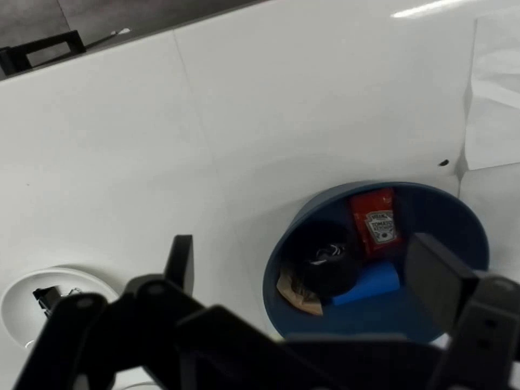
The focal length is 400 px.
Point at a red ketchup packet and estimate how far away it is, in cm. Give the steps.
Pixel: (370, 203)
Edges: (357, 228), (394, 219)
Span in pixels = sqrt((394 - 357)^2 + (228 - 219)^2) = 38 px
True span: about 3.2 cm
Depth = focal length * true span / span in pixels = 400 * 3.2 / 38 = 33.7 cm
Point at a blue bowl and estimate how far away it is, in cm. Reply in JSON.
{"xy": [433, 213], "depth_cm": 32.1}
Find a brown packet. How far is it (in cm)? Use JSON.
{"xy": [300, 297], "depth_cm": 34.8}
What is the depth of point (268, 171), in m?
0.337
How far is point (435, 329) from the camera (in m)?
0.345
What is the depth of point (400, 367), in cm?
8.7
